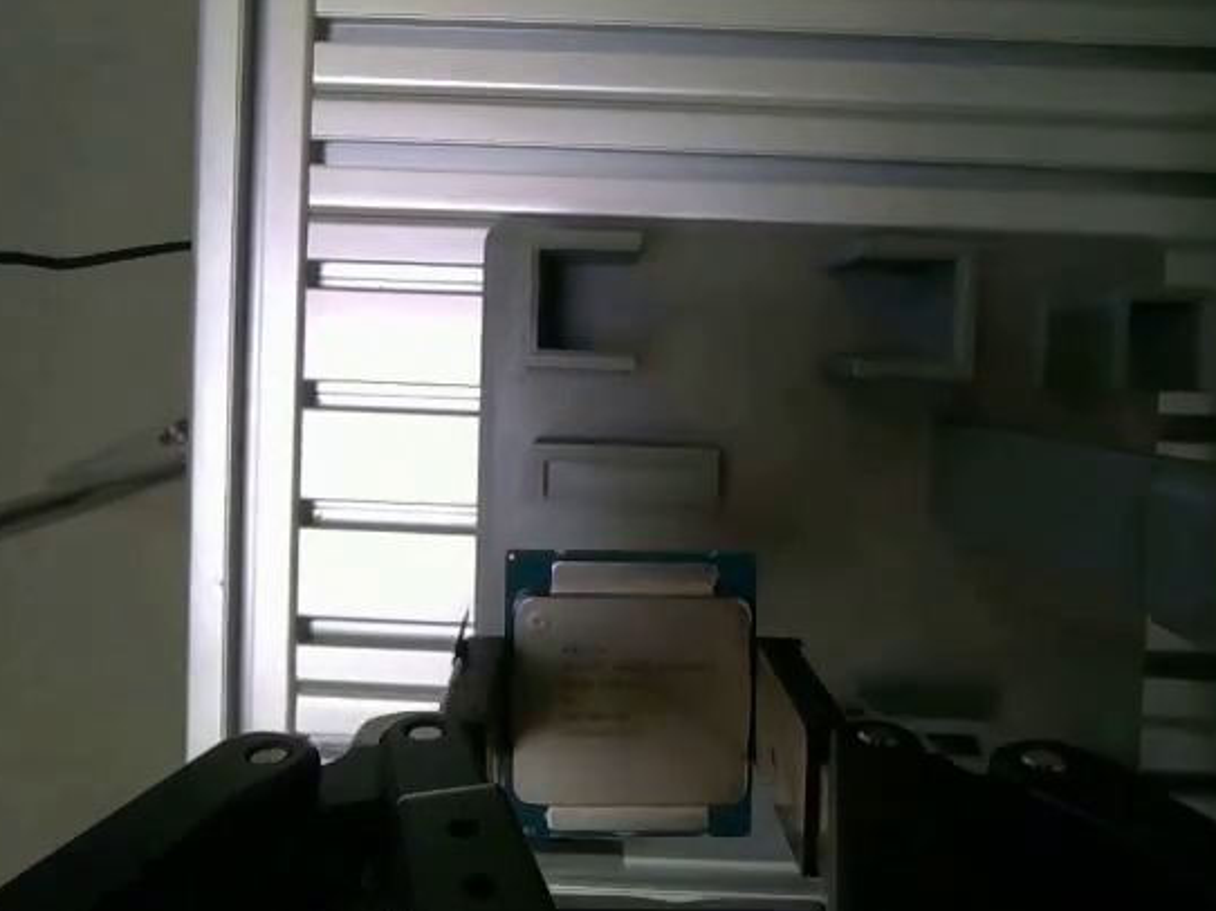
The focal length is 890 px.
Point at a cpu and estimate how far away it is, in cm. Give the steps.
Pixel: (633, 694)
Opposite edges: (622, 834), (630, 555)
Size in pixels = sqrt((630 - 622)^2 + (834 - 555)^2) = 279 px
Physical size ≈ 4.9 cm
Distance = focal length * physical size / size in pixels = 890 * 4.9 / 279 = 15.6 cm
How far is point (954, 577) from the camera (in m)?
0.28
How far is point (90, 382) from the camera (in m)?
1.12
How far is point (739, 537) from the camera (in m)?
0.29
